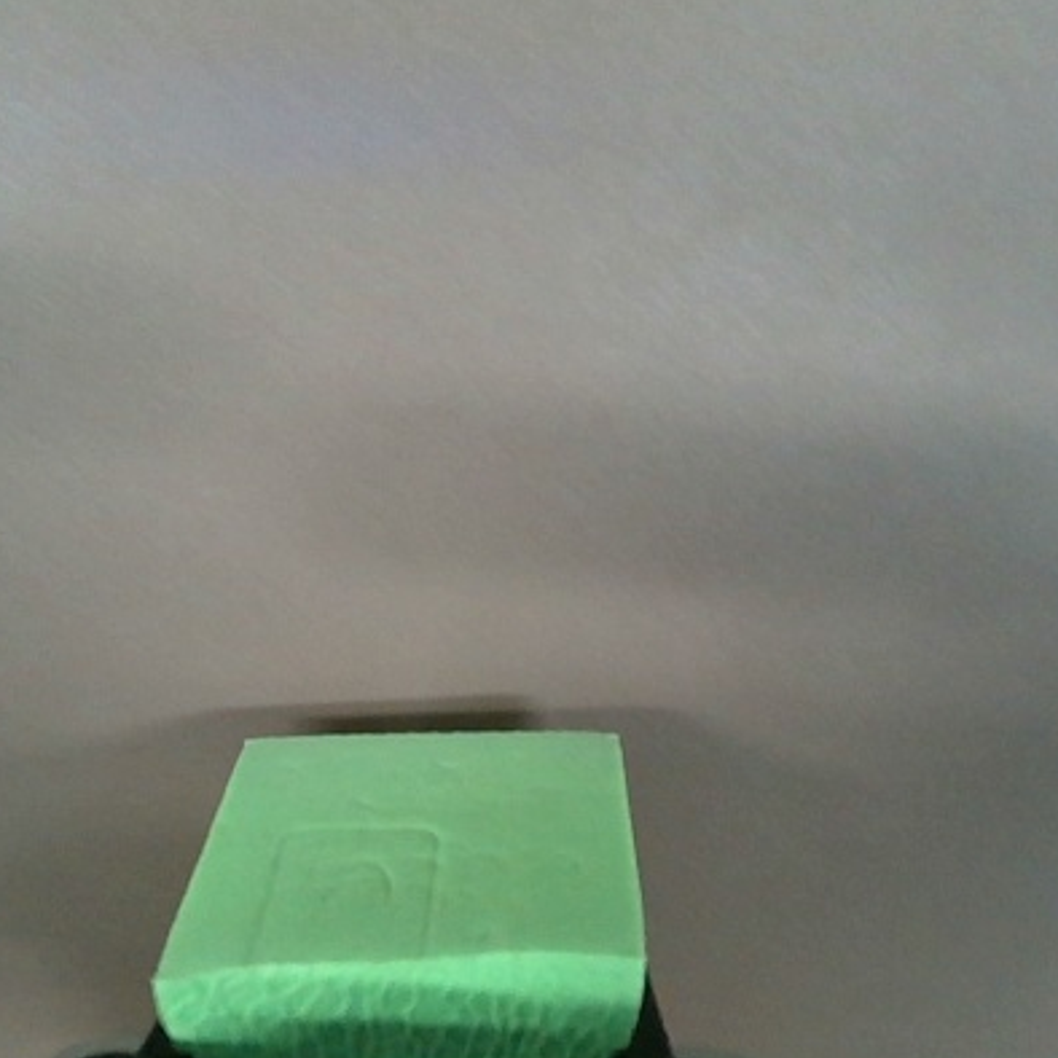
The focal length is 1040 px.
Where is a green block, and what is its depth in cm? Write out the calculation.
Position in the image: (401, 978)
Endpoints: (157, 997), (640, 997)
Size in pixels = 640 - 157 = 483 px
Real size: about 5.3 cm
Depth = focal length * real size / size in pixels = 1040 * 5.3 / 483 = 11.4 cm
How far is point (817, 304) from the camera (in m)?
0.176
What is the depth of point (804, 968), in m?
0.217
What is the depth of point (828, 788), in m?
0.205
